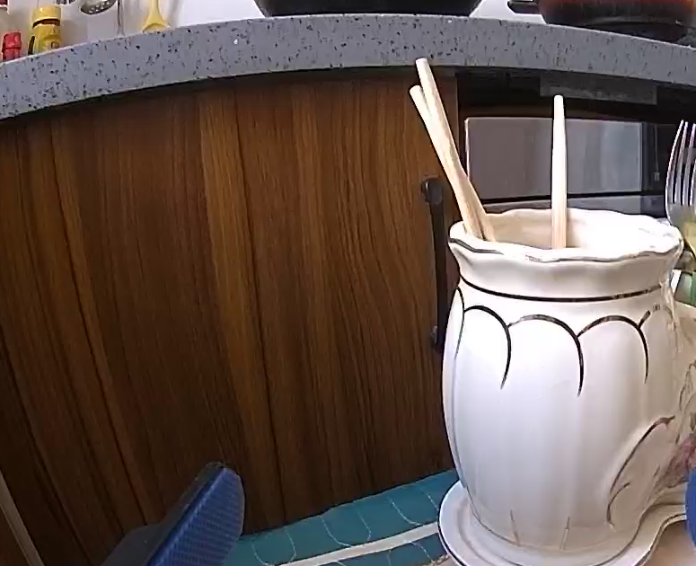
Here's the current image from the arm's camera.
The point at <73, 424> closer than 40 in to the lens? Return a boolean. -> true
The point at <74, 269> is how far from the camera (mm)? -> about 414 mm
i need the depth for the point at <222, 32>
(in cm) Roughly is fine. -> about 38 cm
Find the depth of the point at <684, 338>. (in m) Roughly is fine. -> about 0.19 m
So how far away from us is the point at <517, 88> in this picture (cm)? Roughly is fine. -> about 52 cm
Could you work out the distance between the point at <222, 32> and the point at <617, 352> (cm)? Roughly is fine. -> about 35 cm
